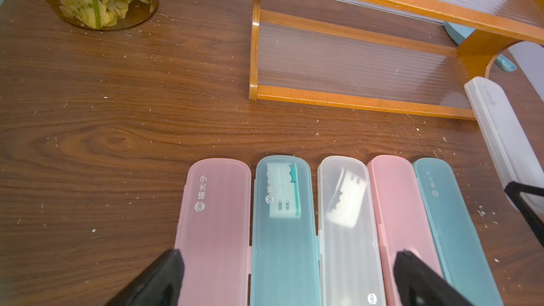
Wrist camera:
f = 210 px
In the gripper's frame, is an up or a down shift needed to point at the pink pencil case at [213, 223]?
Down
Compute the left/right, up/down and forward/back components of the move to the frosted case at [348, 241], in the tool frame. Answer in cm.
6.7 cm to the right, then 13.6 cm down, then 11.3 cm forward
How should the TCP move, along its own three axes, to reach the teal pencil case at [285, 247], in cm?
1.1 cm to the left, then 12.2 cm down, then 9.5 cm forward
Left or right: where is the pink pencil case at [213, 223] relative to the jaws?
Left
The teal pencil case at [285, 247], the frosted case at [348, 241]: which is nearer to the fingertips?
The teal pencil case
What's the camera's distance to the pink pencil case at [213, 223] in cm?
About 22.7 cm
